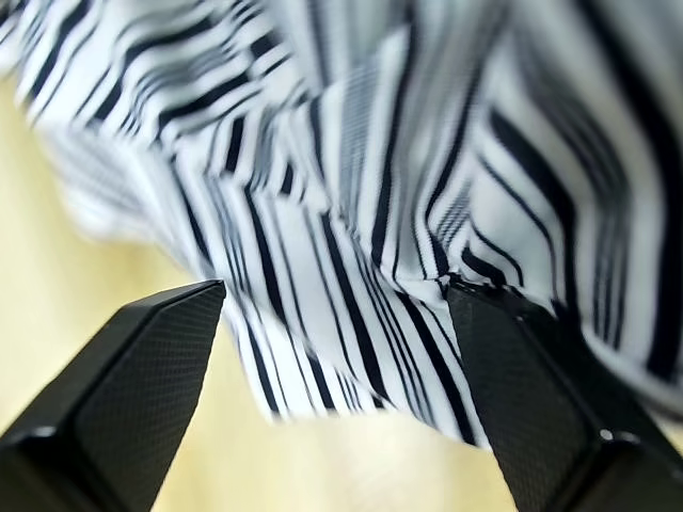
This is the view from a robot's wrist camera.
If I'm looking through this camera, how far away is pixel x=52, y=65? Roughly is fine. 4 in
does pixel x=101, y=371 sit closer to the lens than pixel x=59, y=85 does Yes
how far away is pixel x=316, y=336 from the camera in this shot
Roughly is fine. 4 in
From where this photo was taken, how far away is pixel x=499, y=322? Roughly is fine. 3 in
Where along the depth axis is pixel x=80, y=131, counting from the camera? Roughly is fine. 5 in
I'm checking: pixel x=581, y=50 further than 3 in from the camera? No
